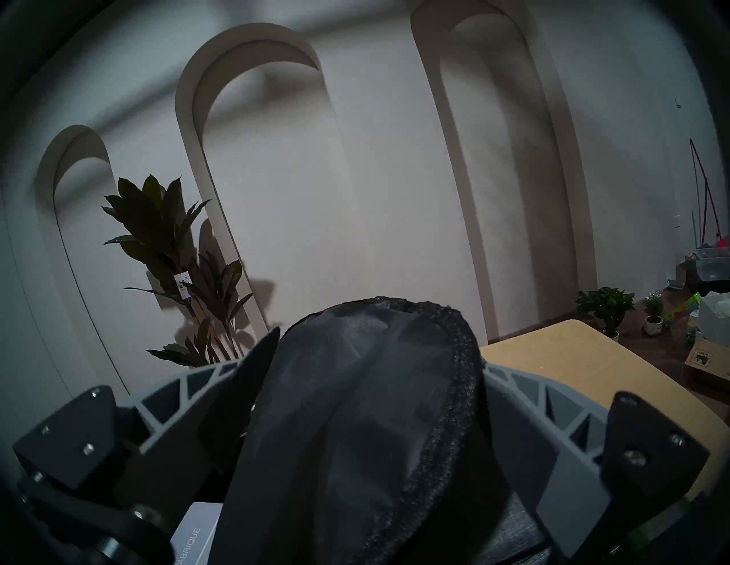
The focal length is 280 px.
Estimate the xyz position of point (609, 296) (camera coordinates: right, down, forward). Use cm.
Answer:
(135.9, 8.2, 133.0)

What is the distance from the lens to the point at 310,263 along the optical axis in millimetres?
1657

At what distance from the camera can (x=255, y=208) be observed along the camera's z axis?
1575mm

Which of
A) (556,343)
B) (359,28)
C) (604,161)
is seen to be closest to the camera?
(556,343)

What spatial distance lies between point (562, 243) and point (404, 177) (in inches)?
45.20

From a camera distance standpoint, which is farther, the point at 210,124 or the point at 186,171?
the point at 210,124

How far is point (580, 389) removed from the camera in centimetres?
32.3

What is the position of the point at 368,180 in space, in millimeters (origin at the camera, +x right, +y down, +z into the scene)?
(38, -512, 1386)

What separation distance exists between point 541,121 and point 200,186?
2001mm

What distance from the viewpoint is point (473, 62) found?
4.637 feet

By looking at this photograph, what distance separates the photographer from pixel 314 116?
146.7cm

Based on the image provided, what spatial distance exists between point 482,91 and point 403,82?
539mm

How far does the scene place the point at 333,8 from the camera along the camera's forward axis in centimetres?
117.3

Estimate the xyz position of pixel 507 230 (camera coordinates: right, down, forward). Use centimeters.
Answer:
(89.7, -31.1, 163.8)

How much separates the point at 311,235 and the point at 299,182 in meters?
0.310

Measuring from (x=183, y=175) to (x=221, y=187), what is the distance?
23.9 centimetres

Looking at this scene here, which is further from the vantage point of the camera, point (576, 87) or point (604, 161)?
point (604, 161)

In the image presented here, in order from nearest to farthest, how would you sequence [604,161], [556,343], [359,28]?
[556,343], [359,28], [604,161]

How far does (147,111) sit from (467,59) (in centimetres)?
180.6

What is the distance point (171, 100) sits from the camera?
1.240m

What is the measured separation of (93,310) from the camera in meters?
1.658

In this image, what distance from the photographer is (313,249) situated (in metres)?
1.638
